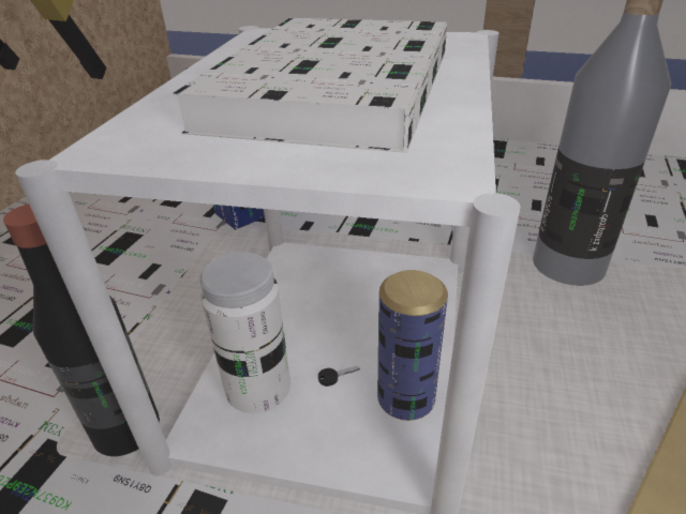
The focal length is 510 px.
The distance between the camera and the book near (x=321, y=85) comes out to 29.9cm.
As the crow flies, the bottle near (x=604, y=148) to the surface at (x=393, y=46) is 27.8cm.
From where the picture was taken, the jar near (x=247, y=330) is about 40.2cm away.
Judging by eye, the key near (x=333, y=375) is 49.7cm from the camera.
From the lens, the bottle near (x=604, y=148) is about 51.9cm away.
